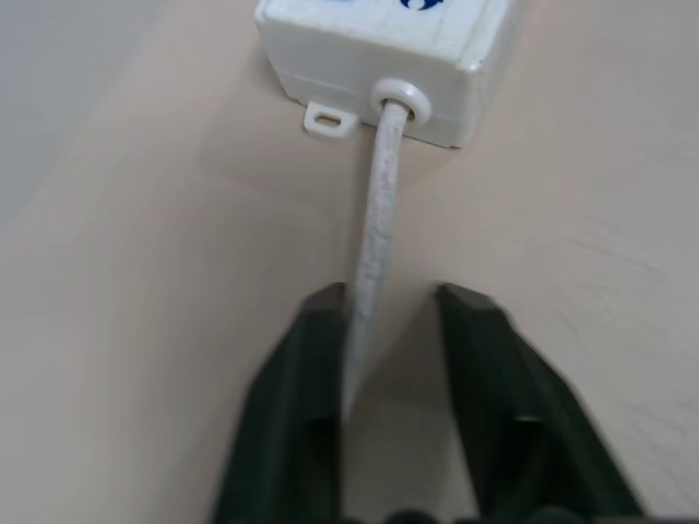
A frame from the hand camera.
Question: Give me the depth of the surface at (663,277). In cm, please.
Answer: 9.8 cm

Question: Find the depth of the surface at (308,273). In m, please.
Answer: 0.107 m

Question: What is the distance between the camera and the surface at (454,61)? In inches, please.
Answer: 3.5 in

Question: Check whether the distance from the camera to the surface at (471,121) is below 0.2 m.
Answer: yes

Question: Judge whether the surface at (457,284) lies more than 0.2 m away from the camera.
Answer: no

